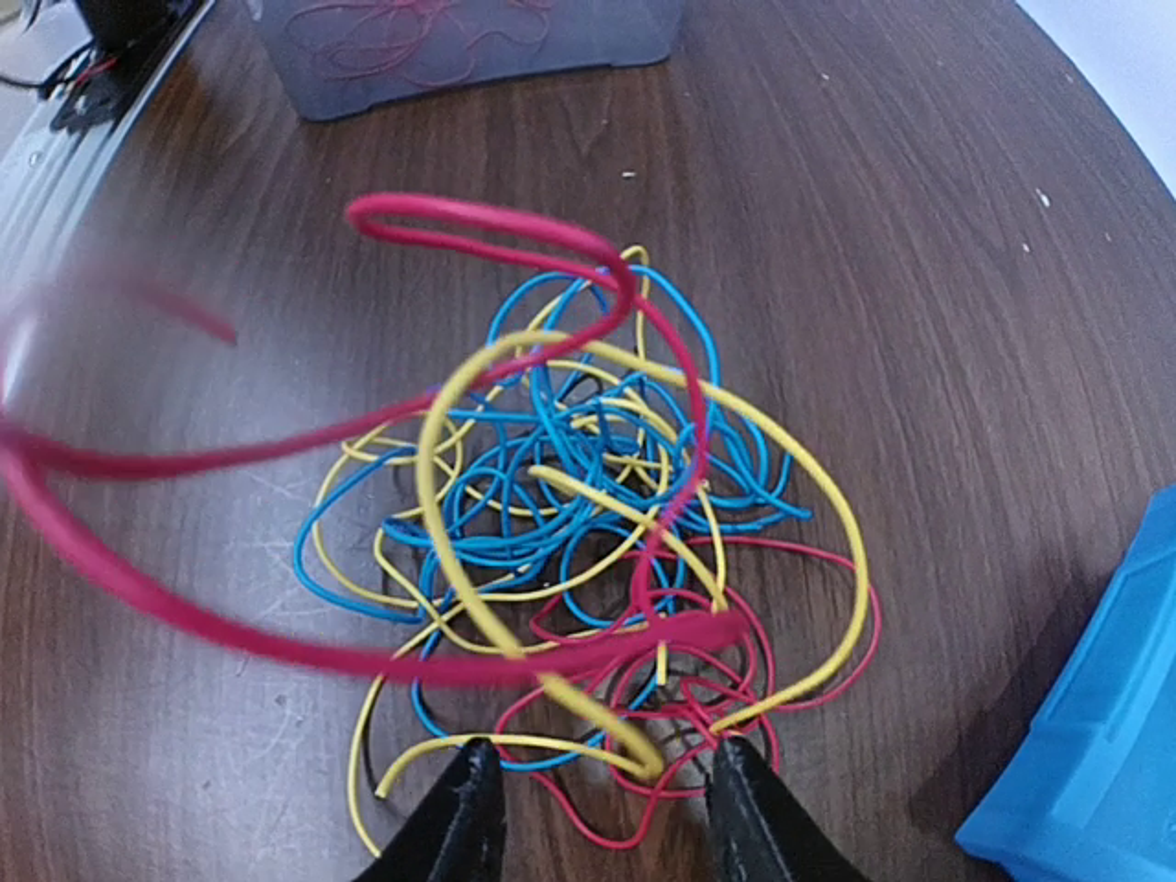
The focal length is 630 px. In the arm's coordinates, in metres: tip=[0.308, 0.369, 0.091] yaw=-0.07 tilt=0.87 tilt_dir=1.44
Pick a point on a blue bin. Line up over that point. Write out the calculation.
Blue bin: pixel (1079, 809)
Where the gripper would land: (590, 752)
Offset right in the image ~ 0.117 m
Offset up in the image ~ -0.031 m
Image right, in the arm's axes = (cos(yaw), sin(yaw)) = (cos(-0.07), sin(-0.07)) = (0.998, -0.070)
Image up, in the arm's axes = (-sin(yaw), cos(yaw)) = (0.070, 0.998)
Move = offset right * image right + offset up * image up = 0.117 * (0.998, -0.070) + (-0.031) * (0.070, 0.998) = (0.115, -0.039) m
Target = tip + move = (0.308, 0.369) + (0.115, -0.039) = (0.423, 0.330) m
Distance to move = sqrt(0.115**2 + (-0.039)**2) = 0.121 m
Already lined up (within 0.02 m)? 0.121 >= 0.02, so no
